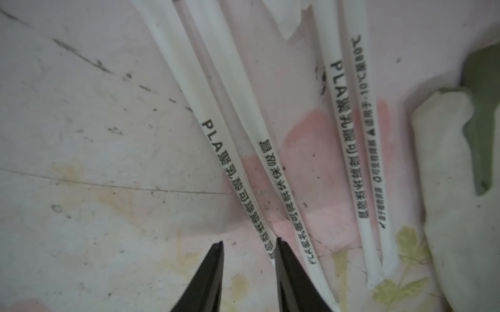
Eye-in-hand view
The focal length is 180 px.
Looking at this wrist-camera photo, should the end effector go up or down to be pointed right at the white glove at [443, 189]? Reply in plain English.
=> For the fingers to point right at the white glove at [443, 189], the wrist-cam view says move up.
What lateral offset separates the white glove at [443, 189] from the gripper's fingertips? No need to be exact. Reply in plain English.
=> The left/right gap between the gripper fingers and the white glove at [443, 189] measures 0.12 m right.
